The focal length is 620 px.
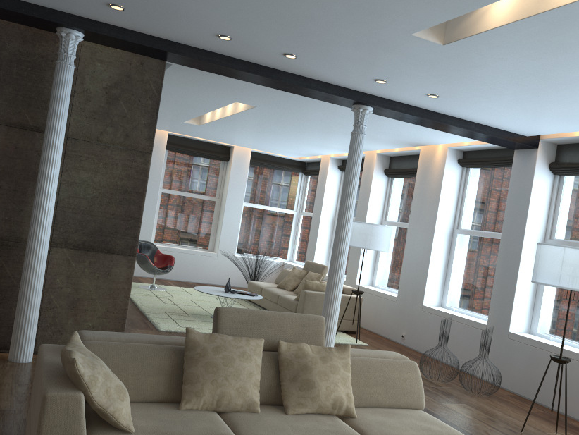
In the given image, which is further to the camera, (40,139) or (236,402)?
(40,139)

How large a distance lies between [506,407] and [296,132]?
5.38m

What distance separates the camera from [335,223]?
41.6 feet

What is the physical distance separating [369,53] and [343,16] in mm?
817

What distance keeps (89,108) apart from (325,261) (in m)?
7.56

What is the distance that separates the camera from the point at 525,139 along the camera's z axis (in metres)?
7.30

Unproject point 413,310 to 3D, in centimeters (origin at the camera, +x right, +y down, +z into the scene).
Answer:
(184, 139, 922)

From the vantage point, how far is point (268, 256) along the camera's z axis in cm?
1417

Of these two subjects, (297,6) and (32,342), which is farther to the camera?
(32,342)

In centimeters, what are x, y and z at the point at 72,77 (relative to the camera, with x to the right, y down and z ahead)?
(-190, -122, 557)

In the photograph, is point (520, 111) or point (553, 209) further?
point (553, 209)

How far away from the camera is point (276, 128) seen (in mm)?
9930

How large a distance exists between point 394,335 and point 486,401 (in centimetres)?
308

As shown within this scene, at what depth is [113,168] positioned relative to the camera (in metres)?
5.96

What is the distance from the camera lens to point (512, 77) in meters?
5.04

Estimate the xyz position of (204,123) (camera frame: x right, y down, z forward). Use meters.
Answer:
(-1.44, -1.59, 10.73)

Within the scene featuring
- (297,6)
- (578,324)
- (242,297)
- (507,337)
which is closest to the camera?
(297,6)

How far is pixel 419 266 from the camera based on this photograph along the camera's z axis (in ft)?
30.3

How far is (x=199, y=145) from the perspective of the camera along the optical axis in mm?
13420

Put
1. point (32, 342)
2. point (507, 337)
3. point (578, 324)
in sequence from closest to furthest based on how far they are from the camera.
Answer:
point (32, 342)
point (578, 324)
point (507, 337)

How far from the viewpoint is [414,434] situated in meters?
3.79

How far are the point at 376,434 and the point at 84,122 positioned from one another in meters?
3.89

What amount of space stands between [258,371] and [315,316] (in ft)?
2.09
